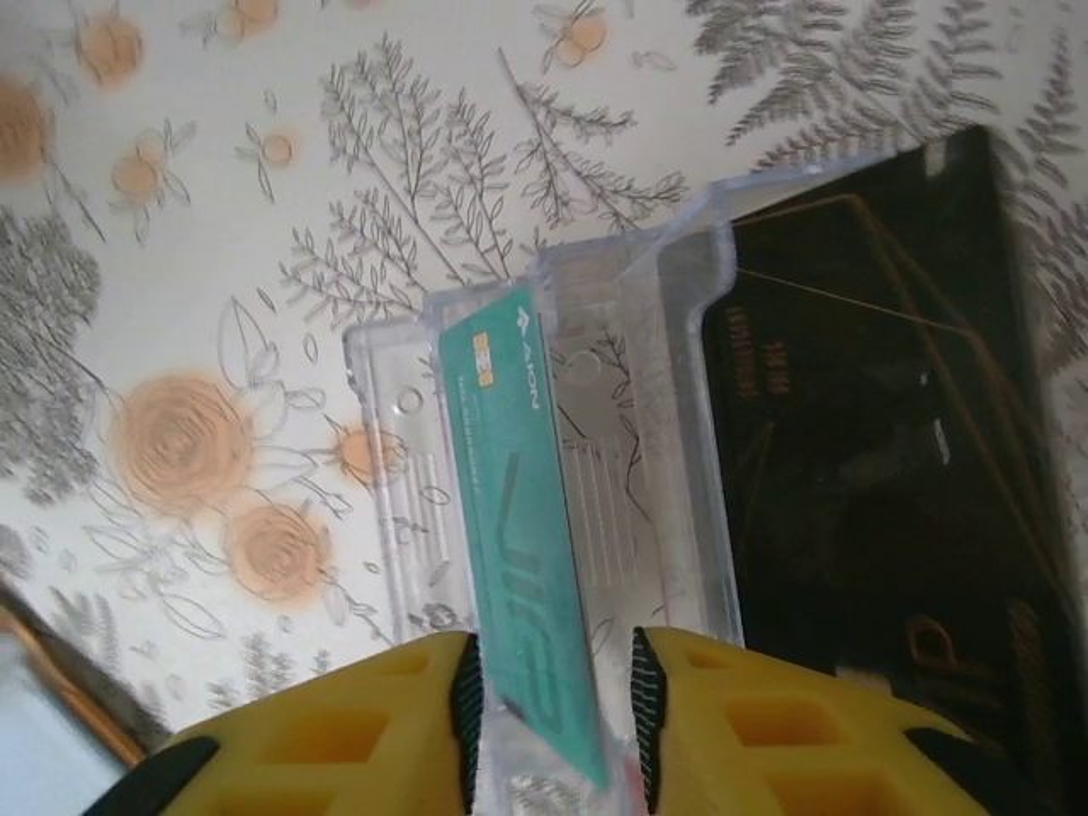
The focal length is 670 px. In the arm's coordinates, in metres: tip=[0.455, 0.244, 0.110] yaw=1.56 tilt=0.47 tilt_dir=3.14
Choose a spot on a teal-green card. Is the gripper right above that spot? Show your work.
Teal-green card: pixel (529, 544)
Where the gripper would land: (556, 613)
Gap right in the image ≈ -0.005 m
Gap up in the image ≈ 0.010 m
Image right, in the arm's axes = (cos(yaw), sin(yaw)) = (cos(1.56), sin(1.56)) = (0.011, 1.000)
Image up, in the arm's axes = (-sin(yaw), cos(yaw)) = (-1.000, 0.011)
Move = gap right · image right + gap up · image up = -0.005 · (0.011, 1.000) + 0.010 · (-1.000, 0.011) = (-0.010, -0.005) m
Target = tip + move = (0.455, 0.244) + (-0.010, -0.005) = (0.445, 0.239) m
Length of the move = √((-0.010)² + (-0.005)²) = 0.011 m
Lined up (within 0.02 m)? 0.011 < 0.02, so yes
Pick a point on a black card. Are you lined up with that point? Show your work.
Black card: pixel (867, 442)
Where the gripper would land: (556, 613)
Gap right in the image ≈ 0.042 m
Gap up in the image ≈ 0.030 m
Image right, in the arm's axes = (cos(yaw), sin(yaw)) = (cos(1.56), sin(1.56)) = (0.011, 1.000)
Image up, in the arm's axes = (-sin(yaw), cos(yaw)) = (-1.000, 0.011)
Move = gap right · image right + gap up · image up = 0.042 · (0.011, 1.000) + 0.030 · (-1.000, 0.011) = (-0.030, 0.042) m
Target = tip + move = (0.455, 0.244) + (-0.030, 0.042) = (0.425, 0.286) m
Length of the move = √((-0.030)² + 0.042²) = 0.052 m
Lined up (within 0.02 m)? 0.052 ≥ 0.02, so no
